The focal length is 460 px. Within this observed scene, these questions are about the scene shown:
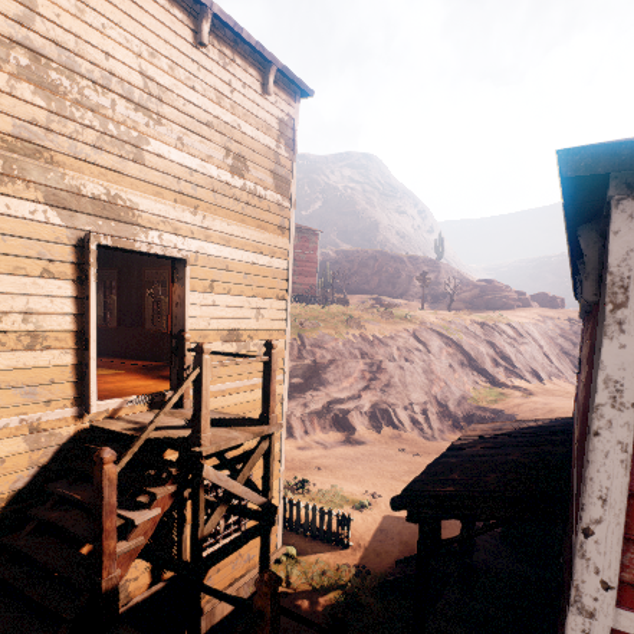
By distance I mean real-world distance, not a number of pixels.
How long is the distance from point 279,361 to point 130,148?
505 cm

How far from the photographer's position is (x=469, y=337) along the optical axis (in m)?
33.0

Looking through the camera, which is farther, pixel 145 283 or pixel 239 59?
pixel 145 283

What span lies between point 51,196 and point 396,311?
32.1 meters

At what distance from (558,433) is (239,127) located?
28.3 ft

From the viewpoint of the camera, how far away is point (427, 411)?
87.2ft

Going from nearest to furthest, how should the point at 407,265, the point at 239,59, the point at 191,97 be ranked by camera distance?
the point at 191,97
the point at 239,59
the point at 407,265

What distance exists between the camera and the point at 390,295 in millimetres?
57959

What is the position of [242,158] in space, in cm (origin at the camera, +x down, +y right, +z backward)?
(-284, -136, -866)

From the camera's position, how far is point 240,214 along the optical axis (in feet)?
28.5

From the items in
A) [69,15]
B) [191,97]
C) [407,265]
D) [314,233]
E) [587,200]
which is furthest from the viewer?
[407,265]

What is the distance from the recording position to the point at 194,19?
24.9 ft

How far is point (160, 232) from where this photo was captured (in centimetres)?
704

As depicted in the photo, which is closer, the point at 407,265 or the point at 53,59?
the point at 53,59

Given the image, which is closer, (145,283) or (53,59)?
(53,59)

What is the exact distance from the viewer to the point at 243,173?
8703 mm

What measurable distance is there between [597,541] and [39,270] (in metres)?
5.91

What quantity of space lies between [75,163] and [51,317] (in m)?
1.93

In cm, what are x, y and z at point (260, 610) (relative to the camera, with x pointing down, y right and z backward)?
(206, -39, -304)

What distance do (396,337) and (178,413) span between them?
81.1ft

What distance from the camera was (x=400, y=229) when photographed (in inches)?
3026

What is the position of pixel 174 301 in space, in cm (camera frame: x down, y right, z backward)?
(-22, -229, -745)

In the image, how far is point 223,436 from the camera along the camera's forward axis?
5606 millimetres
